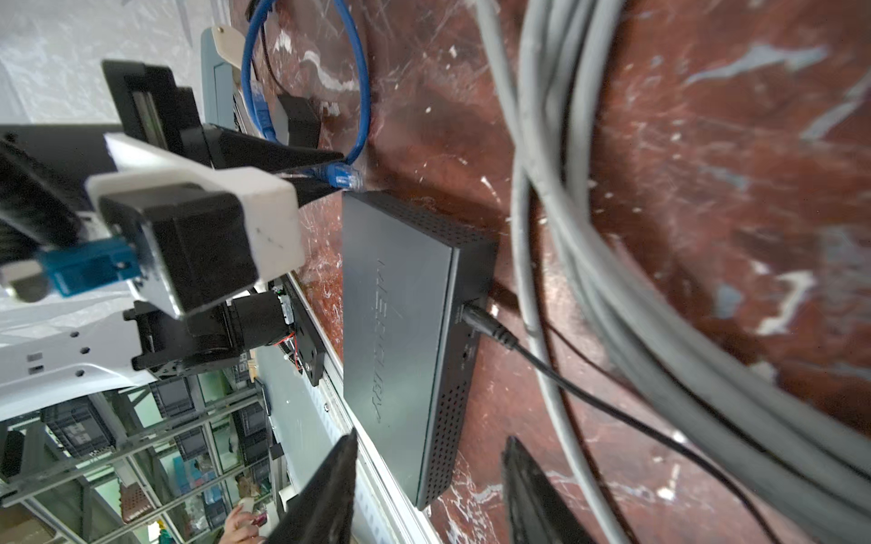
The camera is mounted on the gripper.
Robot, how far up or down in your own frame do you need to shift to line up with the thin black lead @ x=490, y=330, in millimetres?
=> 12 millimeters up
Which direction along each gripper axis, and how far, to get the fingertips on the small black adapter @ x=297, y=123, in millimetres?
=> 96 millimeters to the left, then 78 millimeters up, then 205 millimeters forward
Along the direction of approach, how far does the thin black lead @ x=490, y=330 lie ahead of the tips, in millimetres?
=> 40 millimeters
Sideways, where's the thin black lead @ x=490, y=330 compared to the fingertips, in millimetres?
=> 28 millimeters to the right
